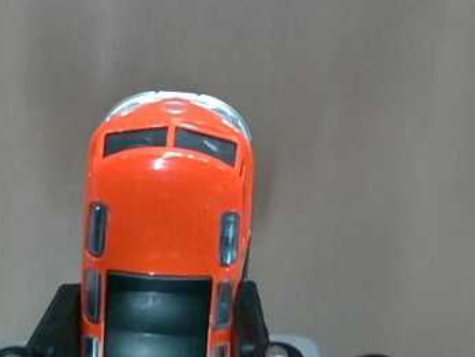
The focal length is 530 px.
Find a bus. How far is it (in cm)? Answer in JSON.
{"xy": [169, 156], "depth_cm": 13.7}
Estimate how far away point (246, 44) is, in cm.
17.9
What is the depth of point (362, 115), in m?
0.18
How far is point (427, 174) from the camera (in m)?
0.18
